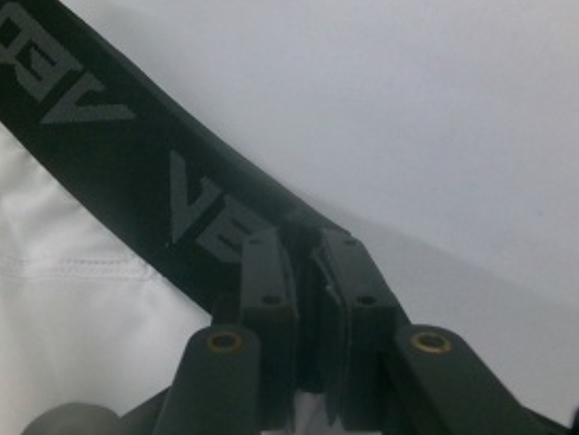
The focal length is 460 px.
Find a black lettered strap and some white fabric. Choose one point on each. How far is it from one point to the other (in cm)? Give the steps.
Black lettered strap: pixel (162, 182), depth ≈ 11.7 cm
White fabric: pixel (482, 118), depth ≈ 13.0 cm
Offset in the image plane ≈ 9.0 cm
Depth offset = 13.0 − 11.7 = 1.3 cm
Total distance = √(offset in the image plane² + depth offset²) = √(9.0² + 1.3²) = 9.1 cm
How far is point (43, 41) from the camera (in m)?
0.129
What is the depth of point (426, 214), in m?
0.121
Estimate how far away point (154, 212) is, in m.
0.115
